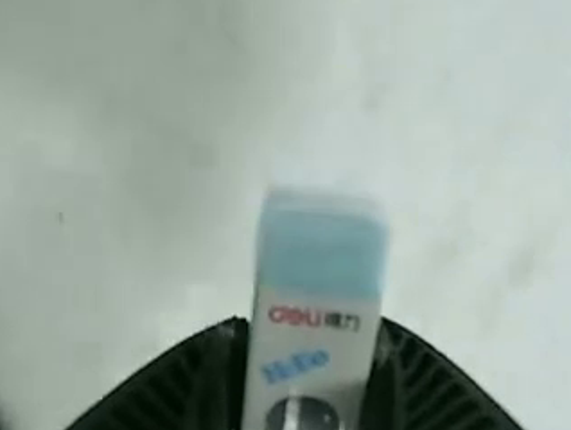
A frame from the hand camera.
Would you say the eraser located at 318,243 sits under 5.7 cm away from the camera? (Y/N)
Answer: N
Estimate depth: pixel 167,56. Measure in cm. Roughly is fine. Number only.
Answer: 17
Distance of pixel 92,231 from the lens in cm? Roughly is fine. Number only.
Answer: 18
